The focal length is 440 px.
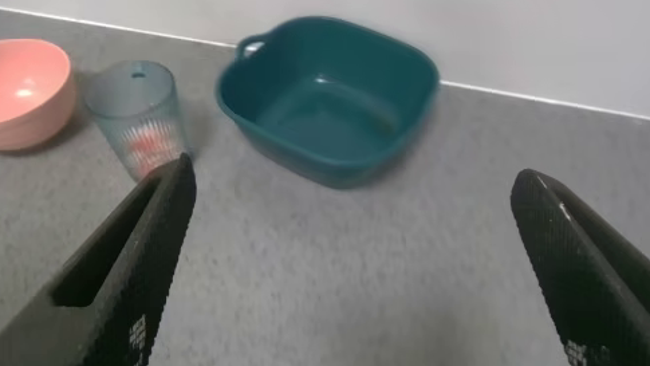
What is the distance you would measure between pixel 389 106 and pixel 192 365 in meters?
0.364

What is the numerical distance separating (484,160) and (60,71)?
19.92 inches

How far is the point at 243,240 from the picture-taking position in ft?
1.423

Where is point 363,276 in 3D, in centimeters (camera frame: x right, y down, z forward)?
(3.7, 9.0, 41.4)

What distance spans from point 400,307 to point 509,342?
9.9 centimetres

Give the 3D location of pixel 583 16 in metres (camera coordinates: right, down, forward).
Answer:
(0.294, -0.189, 0.503)

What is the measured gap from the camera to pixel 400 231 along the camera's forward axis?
17.63 inches

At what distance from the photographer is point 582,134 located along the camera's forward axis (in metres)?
0.548

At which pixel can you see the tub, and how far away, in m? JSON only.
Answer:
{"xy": [327, 98], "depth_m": 0.563}

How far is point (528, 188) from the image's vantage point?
0.383ft

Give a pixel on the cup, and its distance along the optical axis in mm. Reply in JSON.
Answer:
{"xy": [136, 117], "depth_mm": 391}

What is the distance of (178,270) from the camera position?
0.411m

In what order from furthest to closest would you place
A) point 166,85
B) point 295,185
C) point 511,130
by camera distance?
1. point 511,130
2. point 295,185
3. point 166,85

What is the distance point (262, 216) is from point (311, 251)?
0.216ft

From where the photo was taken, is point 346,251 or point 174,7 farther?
point 174,7

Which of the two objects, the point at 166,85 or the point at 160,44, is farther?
the point at 160,44

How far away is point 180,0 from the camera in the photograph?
60.8cm

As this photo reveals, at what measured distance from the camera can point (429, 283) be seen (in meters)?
0.412

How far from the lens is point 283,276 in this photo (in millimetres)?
411
